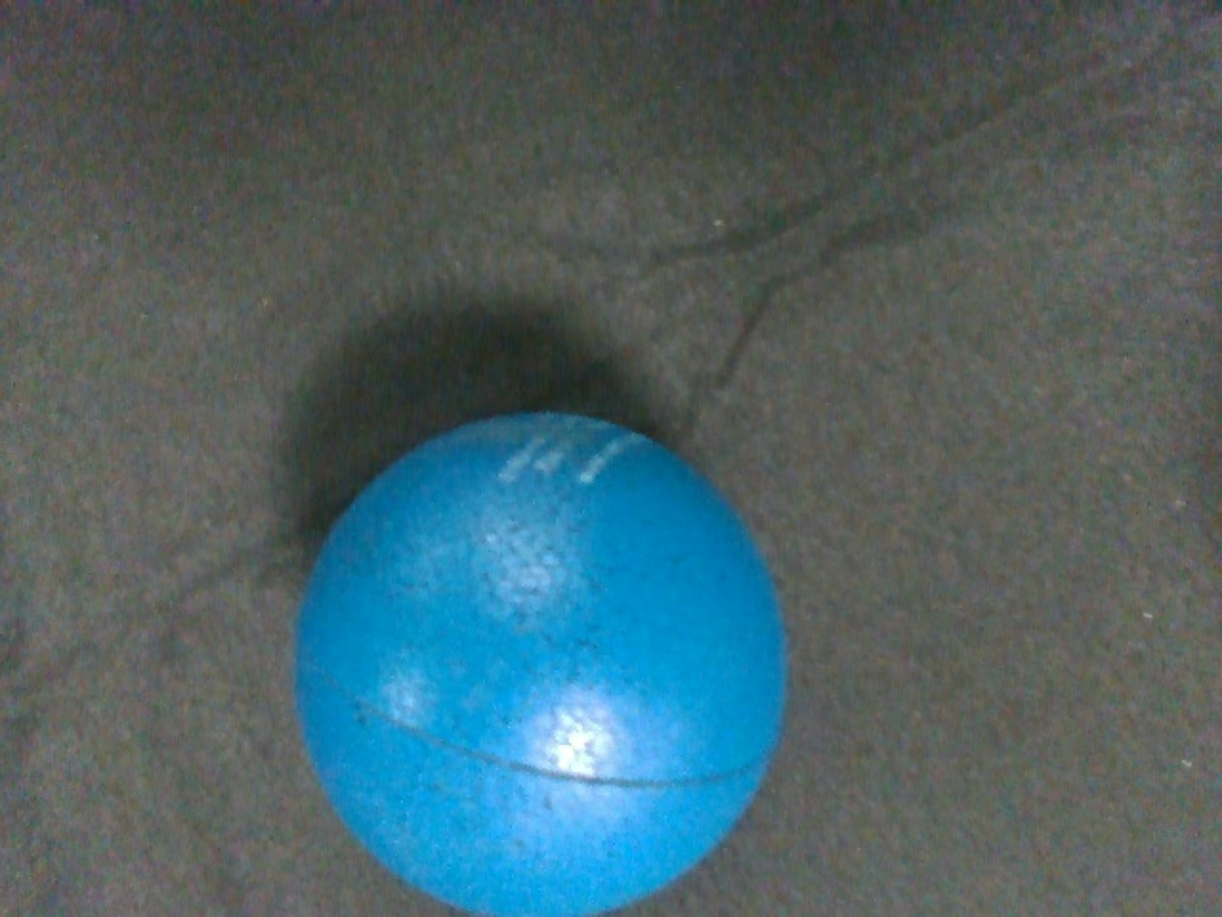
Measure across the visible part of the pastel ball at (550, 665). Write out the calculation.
Real span ≈ 5.7 cm
Edges: (296, 665), (783, 665)
Span in the image = 783 - 296 = 487 px
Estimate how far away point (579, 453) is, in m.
0.133
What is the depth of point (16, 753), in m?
0.181
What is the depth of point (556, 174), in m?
0.182
